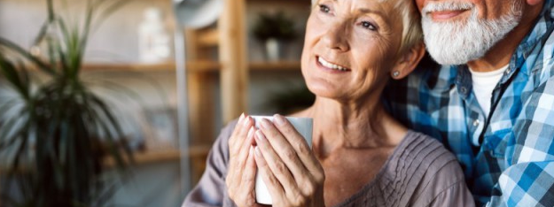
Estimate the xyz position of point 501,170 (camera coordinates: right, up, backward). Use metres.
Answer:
(0.49, -0.15, -1.20)

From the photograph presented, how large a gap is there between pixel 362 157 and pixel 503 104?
33cm

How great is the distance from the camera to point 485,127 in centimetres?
125

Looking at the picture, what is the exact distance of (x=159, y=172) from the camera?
3552mm

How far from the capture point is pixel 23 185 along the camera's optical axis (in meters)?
2.40

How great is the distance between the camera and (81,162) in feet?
7.71

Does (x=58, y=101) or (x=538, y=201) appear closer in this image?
(x=538, y=201)

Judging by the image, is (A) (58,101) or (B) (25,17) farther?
(B) (25,17)

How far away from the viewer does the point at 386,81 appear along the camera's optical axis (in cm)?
133

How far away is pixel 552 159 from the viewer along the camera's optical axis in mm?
996

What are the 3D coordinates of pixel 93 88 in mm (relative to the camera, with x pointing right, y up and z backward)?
(-1060, 90, -3235)

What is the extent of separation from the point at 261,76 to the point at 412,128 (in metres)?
2.57

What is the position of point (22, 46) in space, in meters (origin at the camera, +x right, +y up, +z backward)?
(-1.38, 0.31, -3.05)

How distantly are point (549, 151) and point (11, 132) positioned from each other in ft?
8.99

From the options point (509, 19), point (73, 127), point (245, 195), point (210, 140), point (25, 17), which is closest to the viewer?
point (245, 195)

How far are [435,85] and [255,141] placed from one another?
2.09 feet

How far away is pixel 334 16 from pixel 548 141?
1.68 ft

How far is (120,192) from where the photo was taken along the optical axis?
3412 mm

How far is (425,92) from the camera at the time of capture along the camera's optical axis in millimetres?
1404

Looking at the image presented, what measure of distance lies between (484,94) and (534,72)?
0.17 m

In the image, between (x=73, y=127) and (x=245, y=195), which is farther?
(x=73, y=127)

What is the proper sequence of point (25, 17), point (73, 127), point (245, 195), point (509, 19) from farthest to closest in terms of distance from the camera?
point (25, 17) → point (73, 127) → point (509, 19) → point (245, 195)

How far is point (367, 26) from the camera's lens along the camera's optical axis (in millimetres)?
1226
